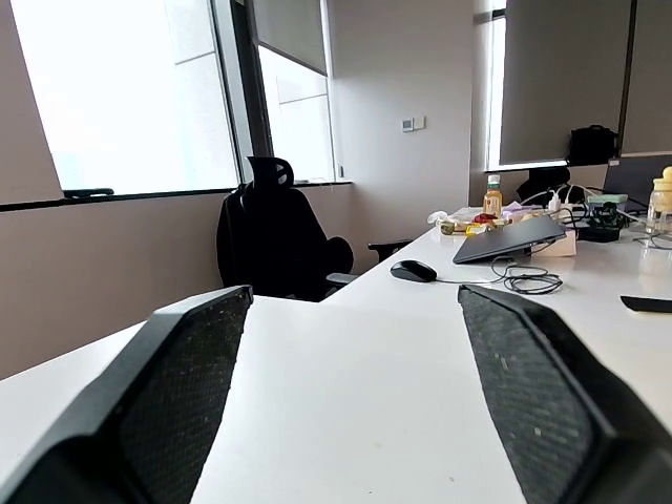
> Estimate depth: the spot at pixel (503,279). Measure in cm. Just the number.
62.9
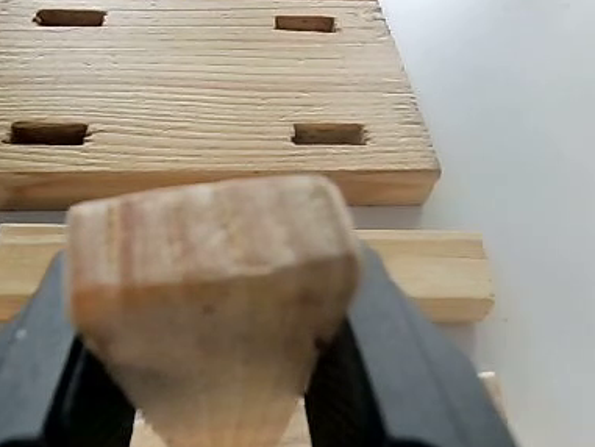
> Estimate depth: the spot at pixel (402,200). Measure in cm. Just the number.
24.1
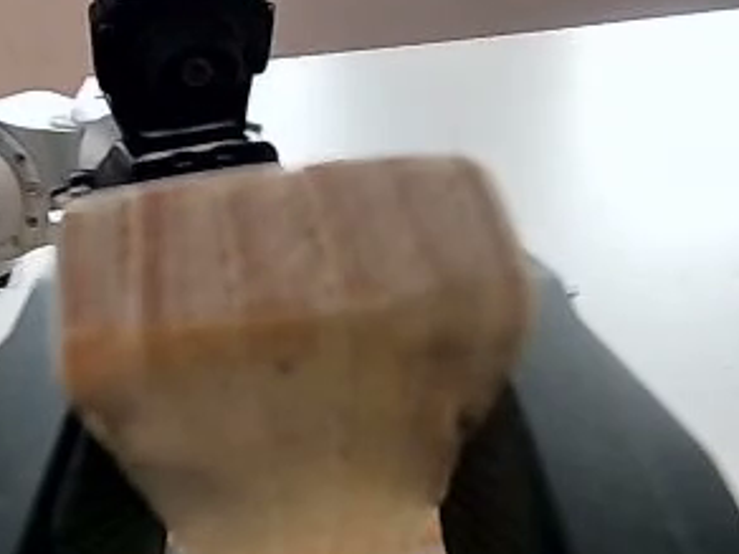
> Estimate depth: the spot at pixel (704,456). Measure in cm. Just the number.
6.8
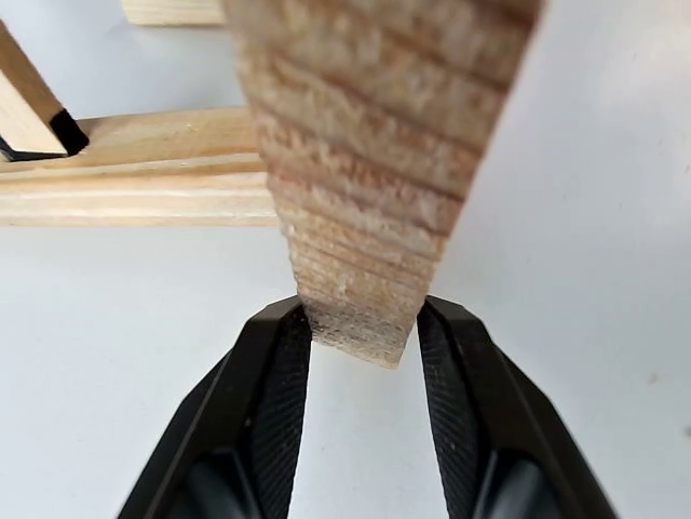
> Estimate depth: the spot at pixel (341,133). Measure in cm. Just the number.
4.8
